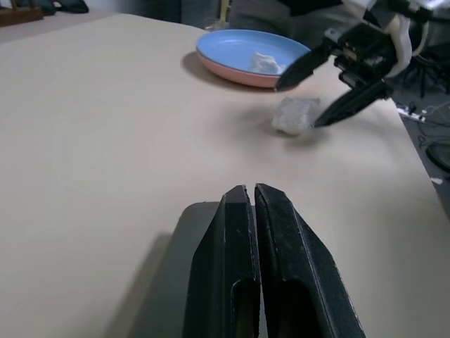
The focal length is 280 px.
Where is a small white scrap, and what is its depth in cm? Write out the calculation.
Position in the image: (294, 115)
Edge pixels: (289, 134), (299, 98)
Size in pixels = √((299 - 289)² + (134 - 98)²) = 37 px
Physical size ≈ 4.1 cm
Depth = focal length × physical size / size in pixels = 280 × 4.1 / 37 = 31.0 cm
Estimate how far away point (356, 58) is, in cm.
26.9
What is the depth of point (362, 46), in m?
0.26
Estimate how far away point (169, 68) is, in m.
0.41
